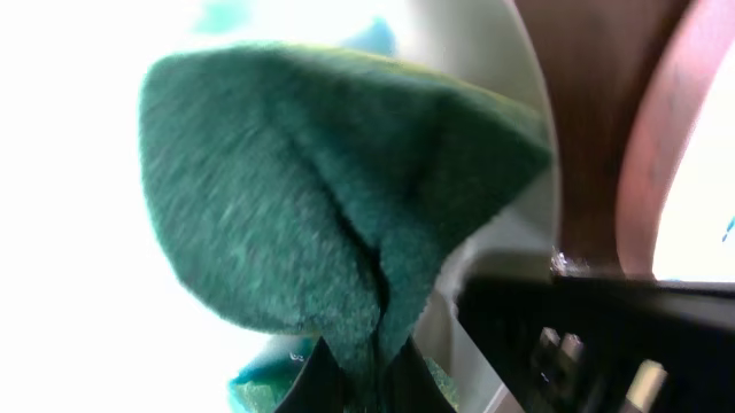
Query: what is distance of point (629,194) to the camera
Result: 12.2cm
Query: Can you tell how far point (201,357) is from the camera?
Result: 10.6cm
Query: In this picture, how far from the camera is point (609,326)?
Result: 7.2cm
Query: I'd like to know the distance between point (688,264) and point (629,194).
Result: 5.3cm
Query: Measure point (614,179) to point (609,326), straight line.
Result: 6.9cm
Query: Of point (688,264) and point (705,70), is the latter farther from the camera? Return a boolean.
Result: False
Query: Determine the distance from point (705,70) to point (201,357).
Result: 17.4cm
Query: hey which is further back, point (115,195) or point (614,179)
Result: Point (614,179)
